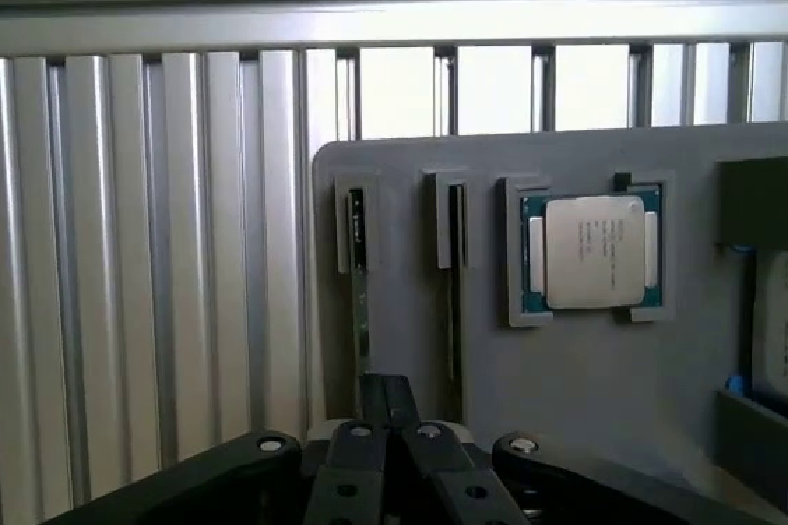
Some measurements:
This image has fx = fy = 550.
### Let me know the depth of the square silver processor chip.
About 206 mm.

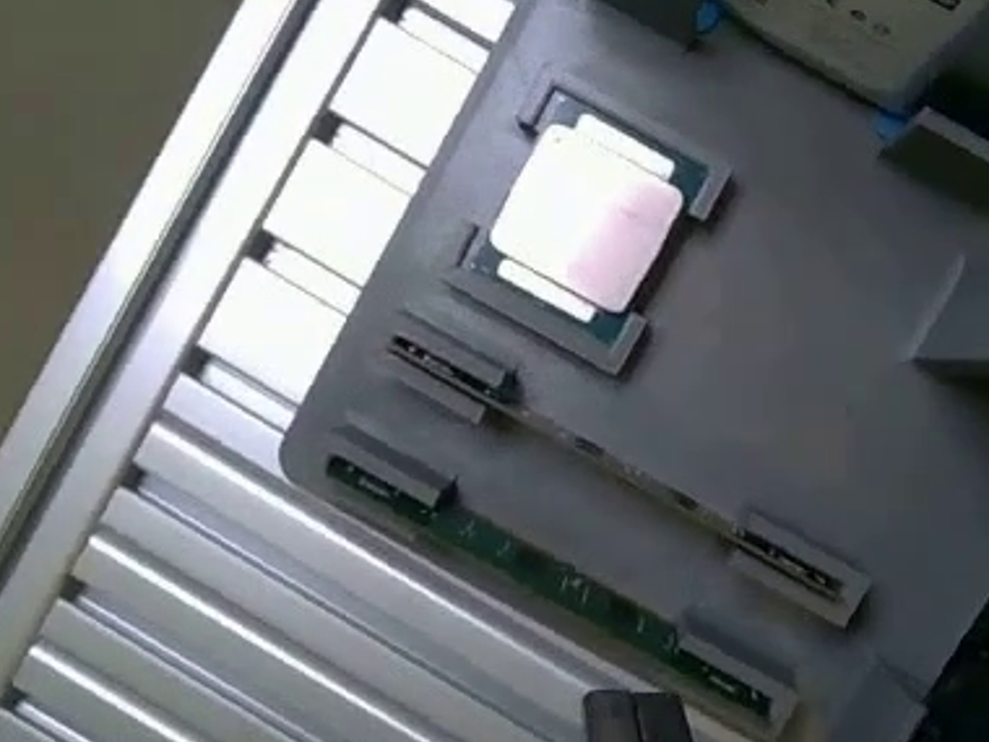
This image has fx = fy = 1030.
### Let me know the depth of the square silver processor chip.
About 274 mm.

